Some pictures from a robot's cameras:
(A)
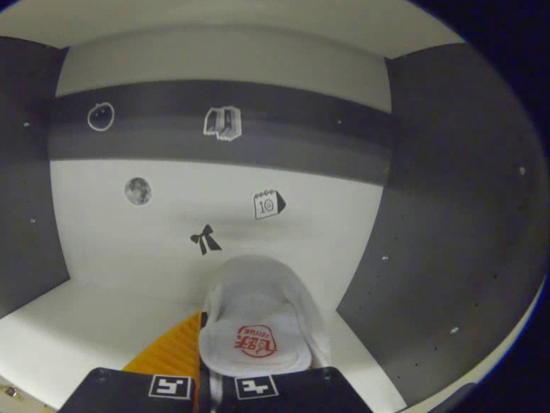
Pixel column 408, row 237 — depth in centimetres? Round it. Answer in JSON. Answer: {"result_cm": 24}
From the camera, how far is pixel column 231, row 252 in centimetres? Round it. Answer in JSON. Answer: {"result_cm": 30}
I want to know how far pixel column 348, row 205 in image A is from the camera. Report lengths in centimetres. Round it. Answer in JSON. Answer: {"result_cm": 31}
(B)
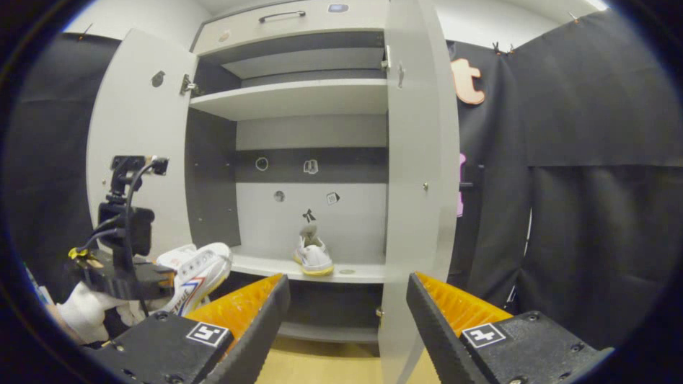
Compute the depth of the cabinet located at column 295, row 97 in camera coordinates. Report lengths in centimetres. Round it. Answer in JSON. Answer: {"result_cm": 49}
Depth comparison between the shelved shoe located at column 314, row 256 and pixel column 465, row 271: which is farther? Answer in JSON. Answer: {"result": "pixel column 465, row 271"}
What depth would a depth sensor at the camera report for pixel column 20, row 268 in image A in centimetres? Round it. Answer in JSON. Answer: {"result_cm": 15}
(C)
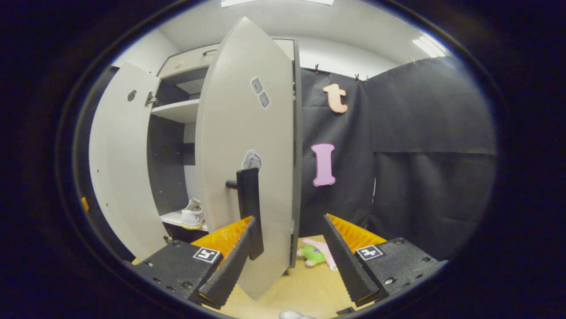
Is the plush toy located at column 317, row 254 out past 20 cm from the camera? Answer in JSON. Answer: {"result": true}
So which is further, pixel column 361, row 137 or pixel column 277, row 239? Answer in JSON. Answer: {"result": "pixel column 361, row 137"}
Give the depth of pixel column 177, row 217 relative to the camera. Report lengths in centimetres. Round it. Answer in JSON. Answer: {"result_cm": 40}
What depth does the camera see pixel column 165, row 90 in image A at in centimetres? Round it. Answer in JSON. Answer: {"result_cm": 23}
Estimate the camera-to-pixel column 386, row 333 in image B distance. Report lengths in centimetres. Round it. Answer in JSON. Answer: {"result_cm": 35}
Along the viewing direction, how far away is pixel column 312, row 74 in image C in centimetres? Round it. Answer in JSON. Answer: {"result_cm": 92}
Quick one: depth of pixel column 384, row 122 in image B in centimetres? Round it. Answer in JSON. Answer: {"result_cm": 68}
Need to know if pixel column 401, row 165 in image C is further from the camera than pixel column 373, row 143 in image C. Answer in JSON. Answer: {"result": false}
